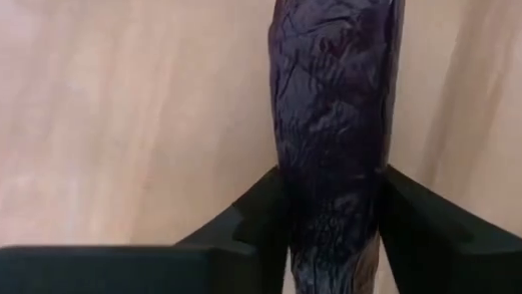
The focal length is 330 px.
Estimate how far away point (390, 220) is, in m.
0.088
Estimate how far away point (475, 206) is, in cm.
11.9
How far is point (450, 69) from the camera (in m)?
0.117
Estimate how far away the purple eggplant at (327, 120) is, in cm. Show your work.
Physical size ≈ 3.1 cm
Endpoints: (272, 115), (391, 127)
Apparent size = √((391 − 272)² + (127 − 115)²) = 120 px
Depth = focal length × physical size ÷ apparent size = 330 × 3.1 ÷ 120 = 8.5 cm
